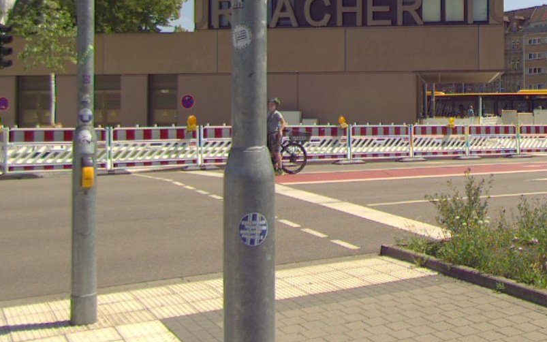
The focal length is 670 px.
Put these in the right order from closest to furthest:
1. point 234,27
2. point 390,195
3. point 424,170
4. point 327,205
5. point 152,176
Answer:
1. point 234,27
2. point 327,205
3. point 390,195
4. point 152,176
5. point 424,170

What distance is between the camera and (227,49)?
2064mm

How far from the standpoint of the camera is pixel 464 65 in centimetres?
2585

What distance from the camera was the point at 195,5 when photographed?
28595 mm

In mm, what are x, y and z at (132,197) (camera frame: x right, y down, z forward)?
(-2097, 361, 10802)

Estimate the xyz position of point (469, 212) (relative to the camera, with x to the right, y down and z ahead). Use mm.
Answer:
(2003, 423, 6723)

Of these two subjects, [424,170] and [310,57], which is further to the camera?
[310,57]

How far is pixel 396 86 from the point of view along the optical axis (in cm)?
2661

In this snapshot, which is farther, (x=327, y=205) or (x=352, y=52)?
(x=352, y=52)

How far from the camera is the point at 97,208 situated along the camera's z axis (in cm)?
984

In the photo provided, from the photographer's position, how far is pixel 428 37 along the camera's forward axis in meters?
26.1

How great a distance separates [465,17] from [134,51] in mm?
13992

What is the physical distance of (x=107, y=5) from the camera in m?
77.2

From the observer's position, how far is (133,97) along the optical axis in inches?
1162

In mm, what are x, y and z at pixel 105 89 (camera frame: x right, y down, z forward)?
(-7144, -3442, 30312)

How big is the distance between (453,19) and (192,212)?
64.1 ft

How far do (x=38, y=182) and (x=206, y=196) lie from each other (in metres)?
3.39

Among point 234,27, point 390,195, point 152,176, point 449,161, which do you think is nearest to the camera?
point 234,27

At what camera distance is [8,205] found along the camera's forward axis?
10176mm

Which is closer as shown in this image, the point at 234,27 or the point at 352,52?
the point at 234,27

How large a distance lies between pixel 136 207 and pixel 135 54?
67.7 feet

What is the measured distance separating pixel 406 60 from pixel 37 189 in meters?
17.8

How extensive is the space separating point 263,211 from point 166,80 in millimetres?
21006
